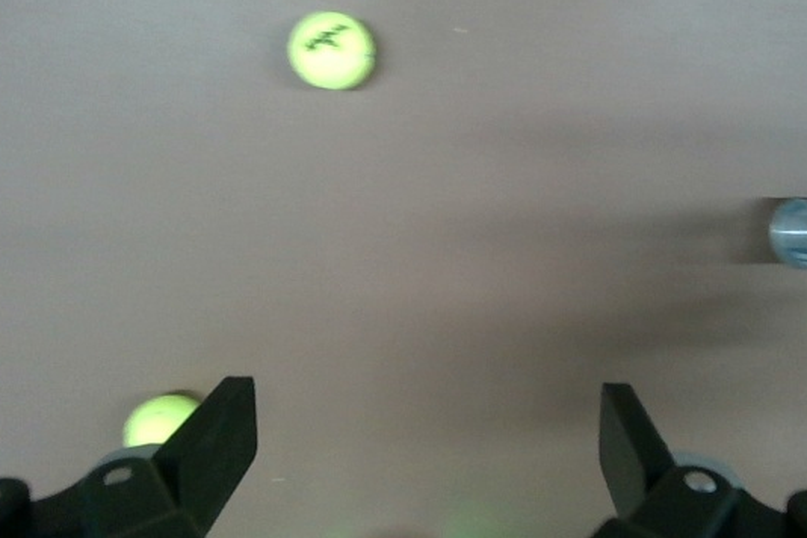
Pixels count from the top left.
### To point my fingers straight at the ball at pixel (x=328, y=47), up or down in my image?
up

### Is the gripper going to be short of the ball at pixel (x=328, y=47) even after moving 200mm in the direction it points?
yep

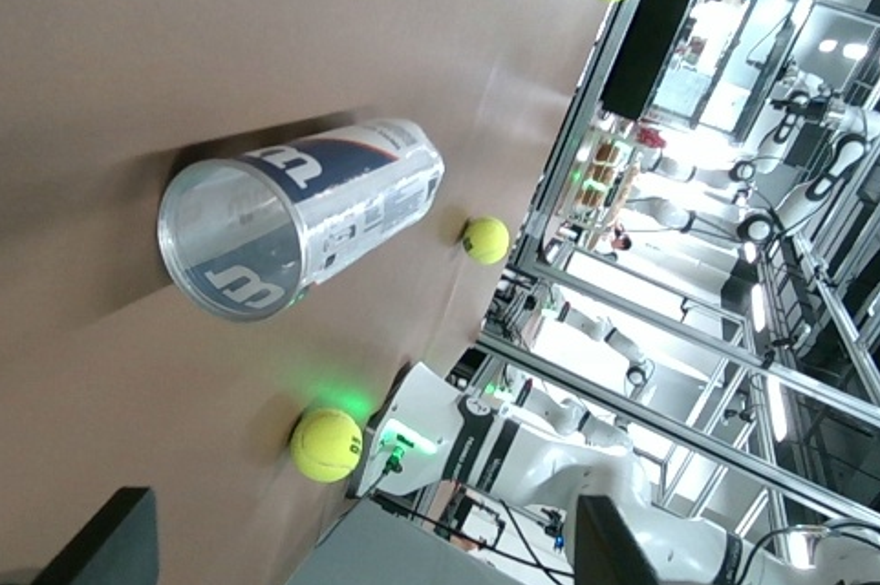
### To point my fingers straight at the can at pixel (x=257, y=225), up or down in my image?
up

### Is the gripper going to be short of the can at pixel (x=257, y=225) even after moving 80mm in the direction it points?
yep

